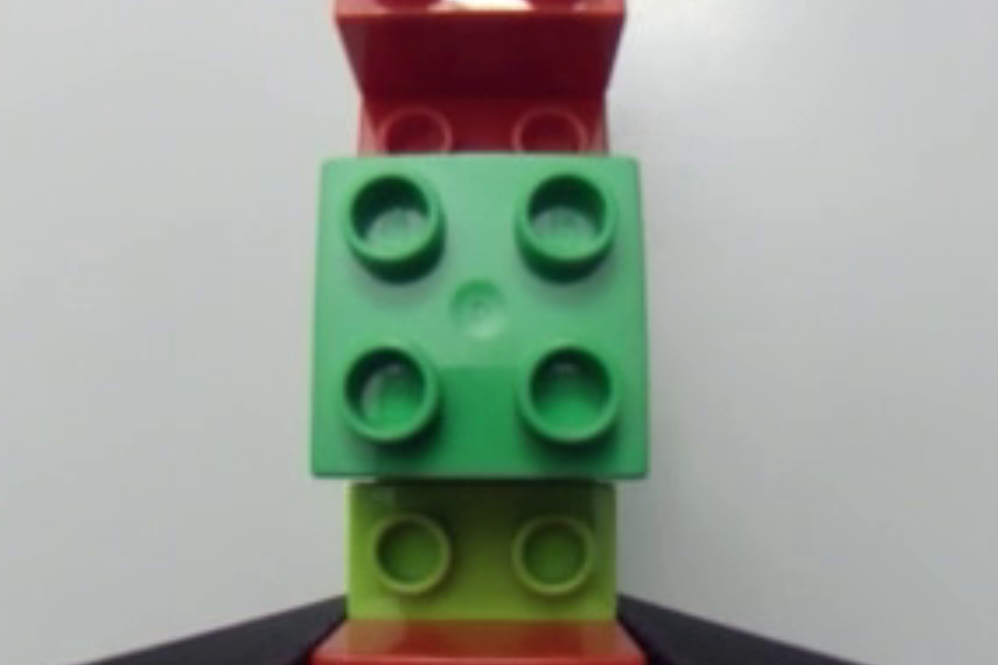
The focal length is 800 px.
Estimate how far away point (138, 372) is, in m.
0.168
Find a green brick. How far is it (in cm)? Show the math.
Location: (477, 376)
Edges: (316, 316), (642, 316)
Apparent size = 642 - 316 = 326 px
Actual size ~ 3.2 cm
Distance = focal length * actual size / apparent size = 800 * 3.2 / 326 = 7.9 cm
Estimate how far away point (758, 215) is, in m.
0.148
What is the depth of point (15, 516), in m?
0.172
